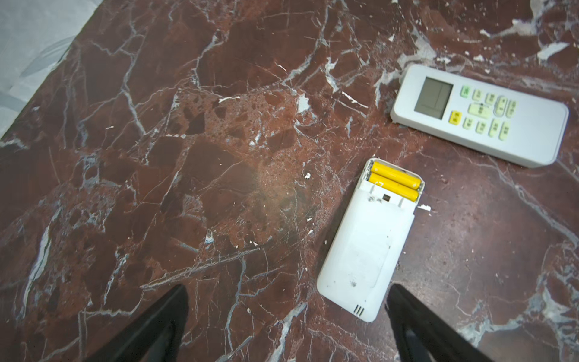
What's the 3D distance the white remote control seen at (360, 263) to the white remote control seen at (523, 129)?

around 17.5 cm

